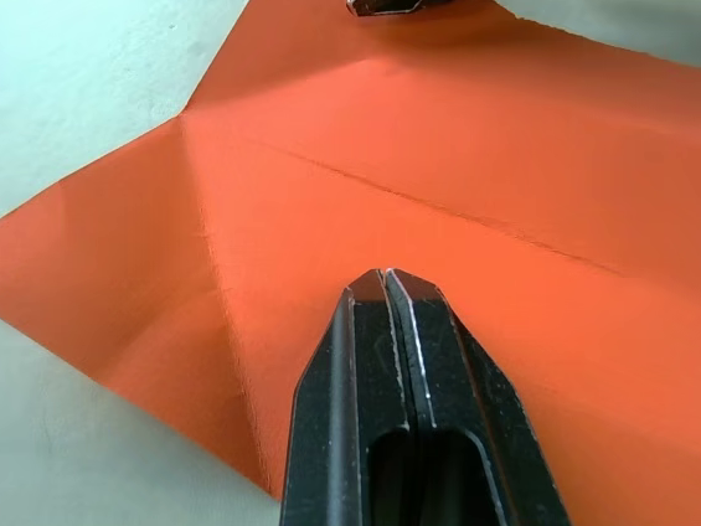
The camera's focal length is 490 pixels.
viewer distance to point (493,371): 68 mm
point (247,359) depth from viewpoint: 92 mm
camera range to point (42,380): 92 mm
